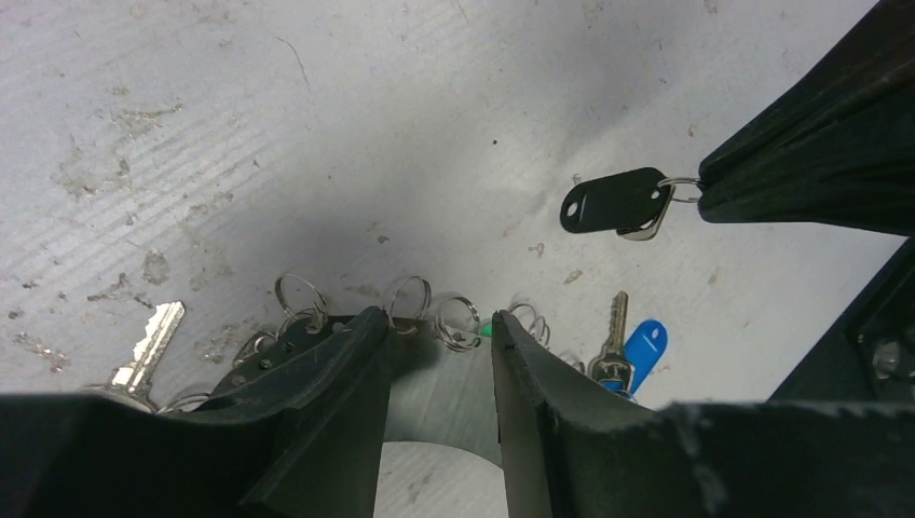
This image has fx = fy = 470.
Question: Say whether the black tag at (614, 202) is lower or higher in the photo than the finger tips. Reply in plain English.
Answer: In the photo, the black tag at (614, 202) appears higher than the finger tips.

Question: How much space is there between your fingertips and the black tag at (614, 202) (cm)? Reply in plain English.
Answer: The straight-line distance between the gripper tips and the black tag at (614, 202) is 7.5 cm.

